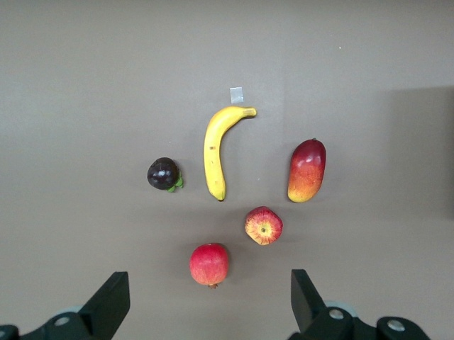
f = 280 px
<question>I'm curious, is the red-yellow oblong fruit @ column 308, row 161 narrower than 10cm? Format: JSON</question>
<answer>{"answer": true}</answer>
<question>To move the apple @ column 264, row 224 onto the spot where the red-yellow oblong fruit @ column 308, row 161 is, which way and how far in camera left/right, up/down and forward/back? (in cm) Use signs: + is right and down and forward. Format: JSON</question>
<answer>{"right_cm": 7.7, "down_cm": -11.6, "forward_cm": -1.1}</answer>
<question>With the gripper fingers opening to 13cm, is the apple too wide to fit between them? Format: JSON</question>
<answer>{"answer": false}</answer>
